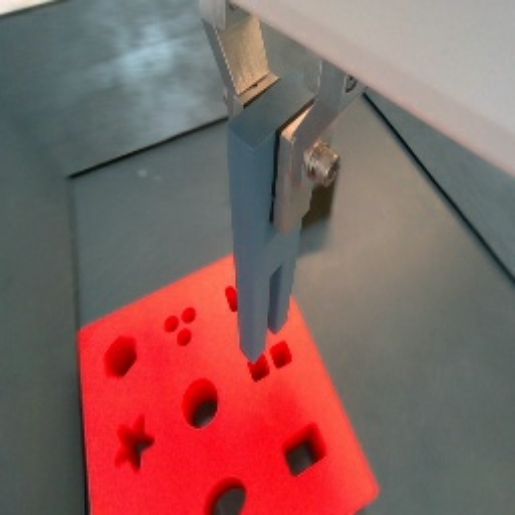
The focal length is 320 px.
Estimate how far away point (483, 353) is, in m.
0.361
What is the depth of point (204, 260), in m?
0.438
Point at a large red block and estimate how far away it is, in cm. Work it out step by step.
Position in the image: (176, 417)
Edge pixels: (82, 399), (331, 383)
Apparent size = √((331 - 82)² + (399 - 383)²) = 250 px
True size ≈ 24.5 cm
Distance = focal length · true size / apparent size = 320 · 24.5 / 250 = 31.4 cm
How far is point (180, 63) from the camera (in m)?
0.537
